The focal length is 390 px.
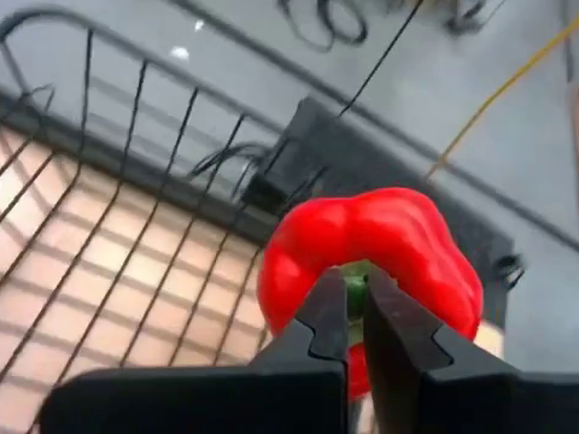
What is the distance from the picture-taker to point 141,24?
1.429 metres

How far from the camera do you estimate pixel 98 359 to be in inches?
10.02

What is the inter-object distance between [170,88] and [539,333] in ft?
5.908

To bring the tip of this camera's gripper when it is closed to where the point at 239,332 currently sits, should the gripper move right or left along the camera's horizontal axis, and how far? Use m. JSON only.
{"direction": "left", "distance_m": 0.057}

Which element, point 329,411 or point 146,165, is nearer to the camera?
point 329,411

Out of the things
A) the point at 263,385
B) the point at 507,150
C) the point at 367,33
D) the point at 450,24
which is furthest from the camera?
the point at 450,24

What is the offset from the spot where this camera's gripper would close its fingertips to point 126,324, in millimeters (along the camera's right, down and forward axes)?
(-128, 53, 160)

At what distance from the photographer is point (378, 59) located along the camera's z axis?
1.896 metres

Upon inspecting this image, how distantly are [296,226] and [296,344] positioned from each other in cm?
6.4

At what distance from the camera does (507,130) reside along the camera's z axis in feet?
7.132

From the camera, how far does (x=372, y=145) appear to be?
808mm

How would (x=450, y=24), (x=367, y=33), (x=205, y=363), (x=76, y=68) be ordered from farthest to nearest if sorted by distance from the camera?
1. (x=450, y=24)
2. (x=367, y=33)
3. (x=76, y=68)
4. (x=205, y=363)

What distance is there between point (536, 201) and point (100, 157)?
7.509 feet

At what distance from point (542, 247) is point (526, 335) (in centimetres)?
53.0

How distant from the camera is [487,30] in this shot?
250.8 cm

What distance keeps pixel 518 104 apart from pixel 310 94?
5.099 ft

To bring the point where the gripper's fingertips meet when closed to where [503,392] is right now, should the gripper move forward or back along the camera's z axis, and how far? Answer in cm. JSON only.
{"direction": "back", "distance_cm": 7.0}

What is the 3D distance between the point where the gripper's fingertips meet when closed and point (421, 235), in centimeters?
2.7

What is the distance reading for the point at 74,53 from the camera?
1121 millimetres

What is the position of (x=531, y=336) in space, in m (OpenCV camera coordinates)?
(1.064, 0.529, 1.617)

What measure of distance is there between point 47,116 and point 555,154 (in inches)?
108.12

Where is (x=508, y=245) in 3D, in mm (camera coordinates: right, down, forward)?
(517, 67, 877)

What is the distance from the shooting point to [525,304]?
5.528ft

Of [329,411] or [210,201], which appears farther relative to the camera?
[210,201]

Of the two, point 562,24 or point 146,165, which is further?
point 562,24

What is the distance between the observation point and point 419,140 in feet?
5.906

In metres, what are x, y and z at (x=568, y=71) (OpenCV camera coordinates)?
(2.173, -1.133, 2.838)
